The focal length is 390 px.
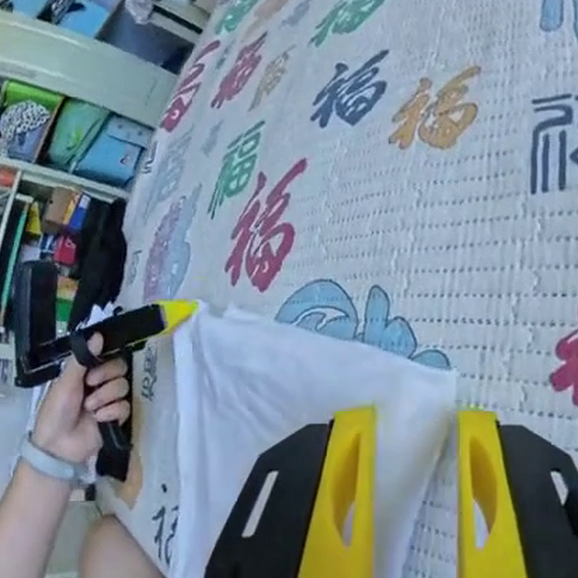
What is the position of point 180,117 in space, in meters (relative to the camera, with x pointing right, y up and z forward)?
(-0.202, 0.306, 0.700)

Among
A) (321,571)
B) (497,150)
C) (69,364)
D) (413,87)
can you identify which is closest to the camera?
(321,571)

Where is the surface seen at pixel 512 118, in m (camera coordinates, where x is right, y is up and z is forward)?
(0.101, 0.093, 0.174)

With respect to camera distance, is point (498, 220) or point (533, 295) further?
point (498, 220)

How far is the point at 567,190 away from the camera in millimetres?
141

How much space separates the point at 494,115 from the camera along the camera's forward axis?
183 millimetres

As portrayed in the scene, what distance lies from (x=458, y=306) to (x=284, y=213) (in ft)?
0.547

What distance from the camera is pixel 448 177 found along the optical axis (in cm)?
19.3

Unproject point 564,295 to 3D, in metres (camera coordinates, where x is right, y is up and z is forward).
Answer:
(0.105, 0.004, 0.130)

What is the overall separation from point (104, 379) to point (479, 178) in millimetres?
373

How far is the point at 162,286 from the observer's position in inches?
19.54

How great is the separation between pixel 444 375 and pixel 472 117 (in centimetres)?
13.9

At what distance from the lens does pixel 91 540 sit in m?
0.485

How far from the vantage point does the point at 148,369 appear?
0.484m

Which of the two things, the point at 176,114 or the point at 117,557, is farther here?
the point at 176,114

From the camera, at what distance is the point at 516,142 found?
0.549ft

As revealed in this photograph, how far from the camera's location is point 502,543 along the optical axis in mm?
55

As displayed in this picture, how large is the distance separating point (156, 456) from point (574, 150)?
465mm

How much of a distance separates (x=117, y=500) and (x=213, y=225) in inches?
16.14

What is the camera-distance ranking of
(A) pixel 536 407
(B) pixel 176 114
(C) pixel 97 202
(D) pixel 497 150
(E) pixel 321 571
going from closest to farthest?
(E) pixel 321 571 → (A) pixel 536 407 → (D) pixel 497 150 → (B) pixel 176 114 → (C) pixel 97 202

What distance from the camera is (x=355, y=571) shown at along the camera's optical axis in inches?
2.30

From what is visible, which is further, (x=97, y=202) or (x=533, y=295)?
(x=97, y=202)

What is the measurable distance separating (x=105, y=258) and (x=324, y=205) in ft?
1.790
